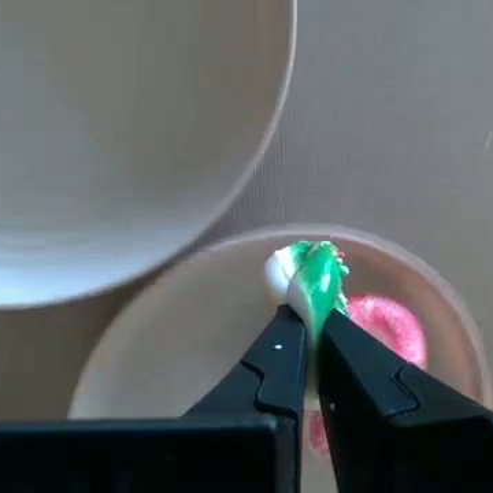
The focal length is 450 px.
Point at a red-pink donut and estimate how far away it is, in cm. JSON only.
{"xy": [388, 329], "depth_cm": 18.3}
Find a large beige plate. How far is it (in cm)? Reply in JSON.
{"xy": [60, 125], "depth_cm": 15.7}
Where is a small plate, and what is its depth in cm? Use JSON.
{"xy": [170, 329], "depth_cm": 17.3}
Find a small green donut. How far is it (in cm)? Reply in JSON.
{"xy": [308, 278], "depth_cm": 10.3}
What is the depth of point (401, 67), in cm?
18.5
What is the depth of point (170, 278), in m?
0.168
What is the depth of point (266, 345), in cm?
8.1
